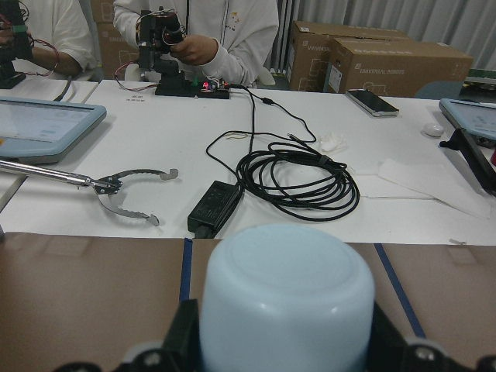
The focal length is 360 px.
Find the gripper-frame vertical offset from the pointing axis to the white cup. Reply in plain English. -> Moving 3cm up aligns it.
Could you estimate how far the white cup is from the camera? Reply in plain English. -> Its depth is about 11cm.
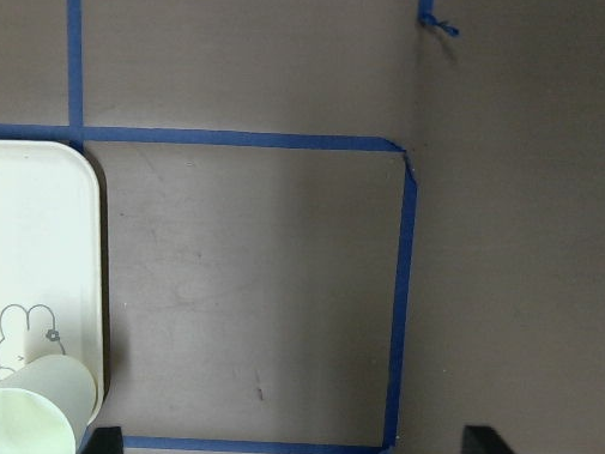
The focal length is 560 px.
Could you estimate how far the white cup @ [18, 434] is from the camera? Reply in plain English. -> Its depth is about 40cm.
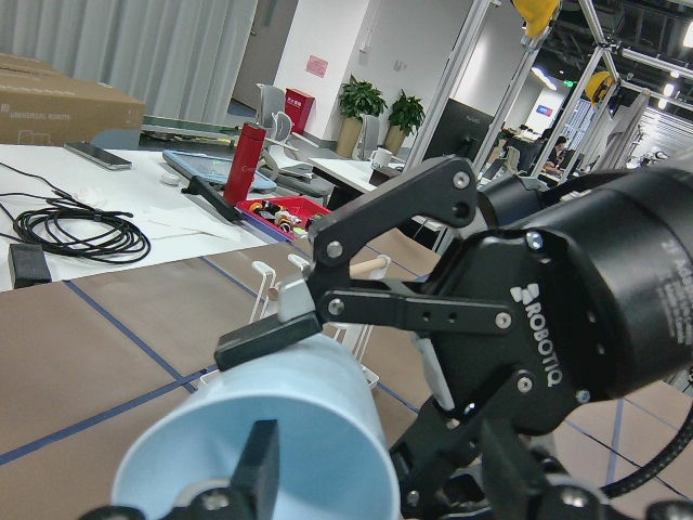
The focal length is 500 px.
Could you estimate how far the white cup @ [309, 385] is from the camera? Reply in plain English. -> Its depth is about 15cm.
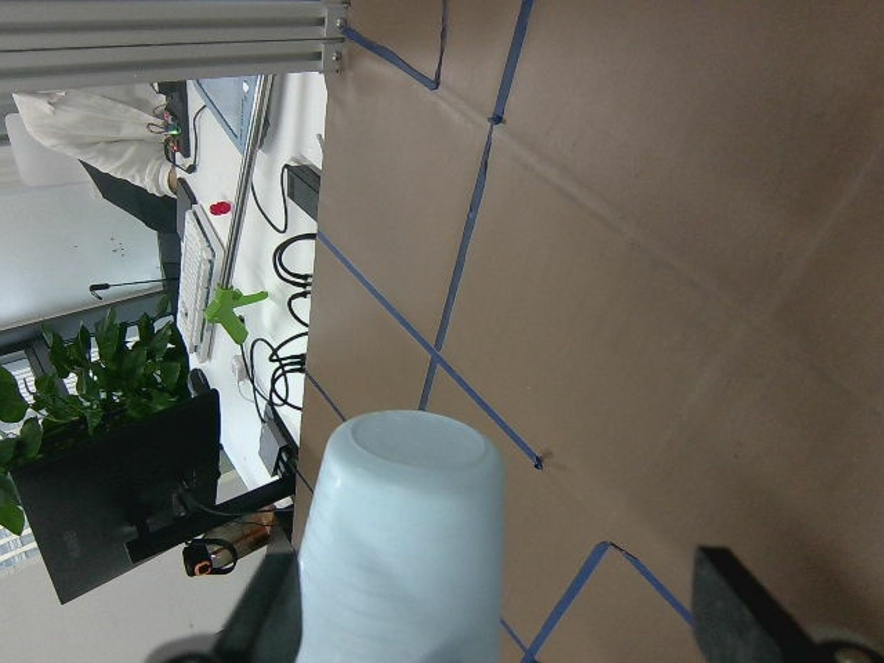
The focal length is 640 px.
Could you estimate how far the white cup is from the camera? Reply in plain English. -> Its depth is about 18cm.
